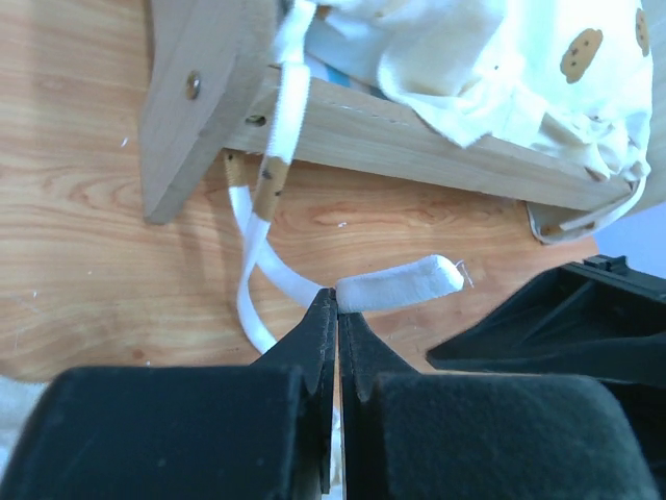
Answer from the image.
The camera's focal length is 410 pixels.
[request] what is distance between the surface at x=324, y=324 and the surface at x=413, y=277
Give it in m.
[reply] Estimated: 0.028 meters.
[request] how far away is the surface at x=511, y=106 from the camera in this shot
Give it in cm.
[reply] 30.9 centimeters, roughly.
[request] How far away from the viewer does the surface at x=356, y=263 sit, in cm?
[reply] Somewhere near 32.8 centimeters.
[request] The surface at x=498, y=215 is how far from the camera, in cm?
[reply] Depth: 49.8 centimeters.
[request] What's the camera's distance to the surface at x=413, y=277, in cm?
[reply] I'd say 11.2 centimeters.
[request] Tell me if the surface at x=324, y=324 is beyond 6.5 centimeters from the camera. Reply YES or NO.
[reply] YES
